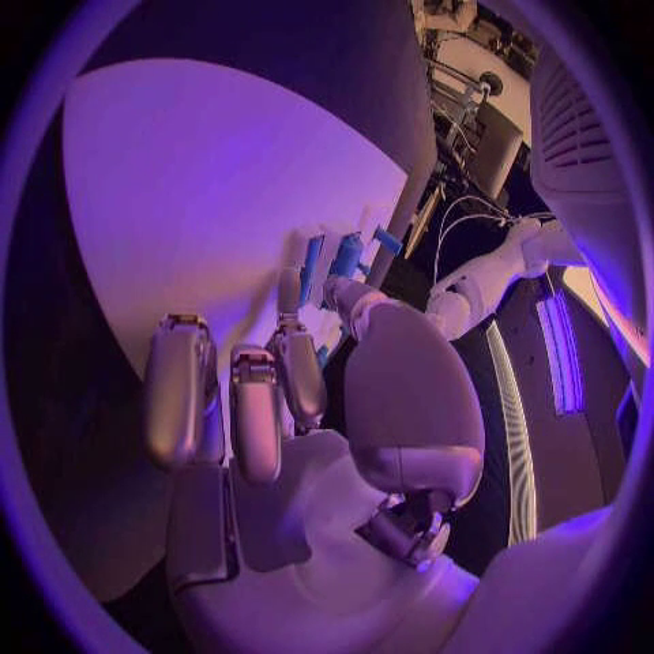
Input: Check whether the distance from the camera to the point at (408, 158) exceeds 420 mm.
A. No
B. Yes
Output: A
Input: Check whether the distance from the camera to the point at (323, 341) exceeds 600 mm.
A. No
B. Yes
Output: A
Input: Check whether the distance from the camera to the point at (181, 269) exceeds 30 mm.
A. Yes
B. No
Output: A
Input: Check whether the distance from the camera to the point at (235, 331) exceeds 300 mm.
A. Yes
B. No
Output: B
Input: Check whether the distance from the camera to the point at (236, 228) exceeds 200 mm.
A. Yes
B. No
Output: B
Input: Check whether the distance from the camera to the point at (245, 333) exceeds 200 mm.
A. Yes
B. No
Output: B
